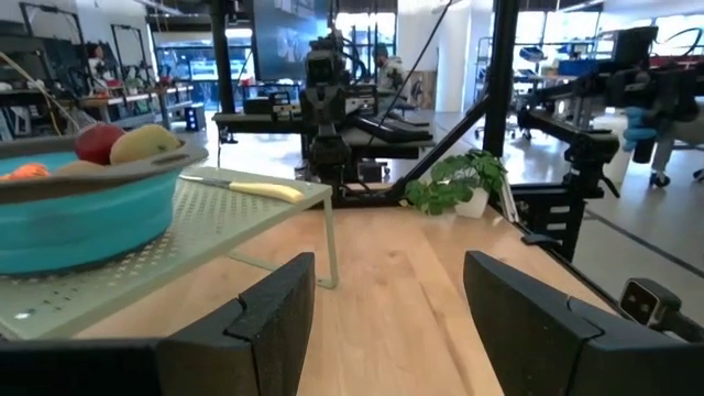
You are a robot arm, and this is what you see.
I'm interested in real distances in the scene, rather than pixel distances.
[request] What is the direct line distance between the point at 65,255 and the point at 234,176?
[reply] 0.272 m.
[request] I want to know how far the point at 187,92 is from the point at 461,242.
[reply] 5.636 m.
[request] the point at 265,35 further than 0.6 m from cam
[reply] Yes.
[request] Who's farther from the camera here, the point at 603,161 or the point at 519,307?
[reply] The point at 603,161.
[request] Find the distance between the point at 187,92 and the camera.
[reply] 5.287 m.
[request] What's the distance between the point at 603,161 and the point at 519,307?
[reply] 0.905 m.
